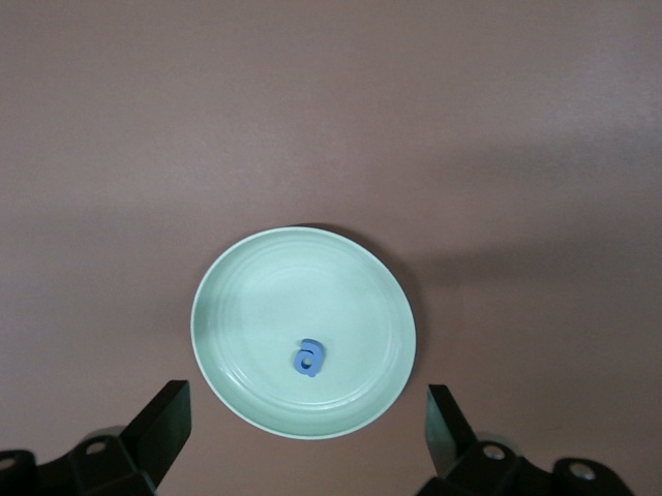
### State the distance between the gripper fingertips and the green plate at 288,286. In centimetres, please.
20.5 cm

